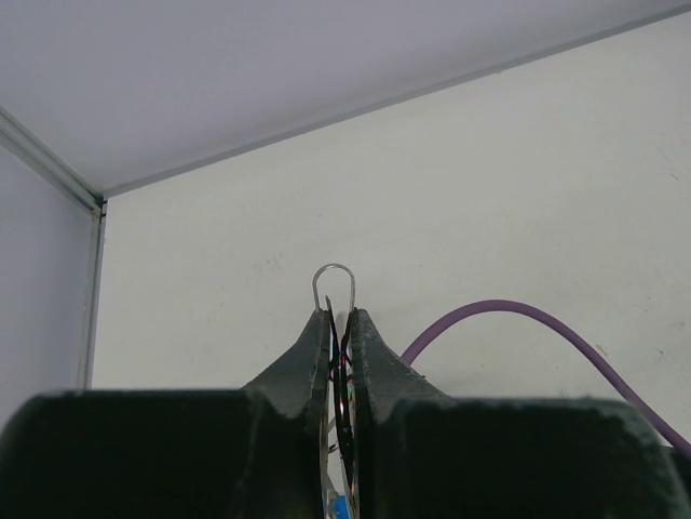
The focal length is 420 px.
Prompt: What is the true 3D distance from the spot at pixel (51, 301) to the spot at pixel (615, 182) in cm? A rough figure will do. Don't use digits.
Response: Eighty-one centimetres.

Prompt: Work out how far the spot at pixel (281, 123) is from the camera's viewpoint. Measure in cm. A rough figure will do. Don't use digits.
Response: Seventy-two centimetres.

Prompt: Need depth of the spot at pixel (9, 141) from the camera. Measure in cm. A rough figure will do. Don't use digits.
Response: Sixty-one centimetres.

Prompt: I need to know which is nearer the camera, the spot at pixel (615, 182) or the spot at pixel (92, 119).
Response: The spot at pixel (615, 182).

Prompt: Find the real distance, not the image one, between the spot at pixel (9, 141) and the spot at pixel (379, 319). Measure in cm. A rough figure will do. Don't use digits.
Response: Sixty centimetres.

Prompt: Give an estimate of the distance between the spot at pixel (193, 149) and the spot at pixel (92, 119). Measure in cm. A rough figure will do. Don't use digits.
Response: Fifteen centimetres.

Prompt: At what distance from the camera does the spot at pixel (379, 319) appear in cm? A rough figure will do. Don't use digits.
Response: Fifty-two centimetres.

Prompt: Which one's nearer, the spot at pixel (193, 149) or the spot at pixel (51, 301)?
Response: The spot at pixel (51, 301).

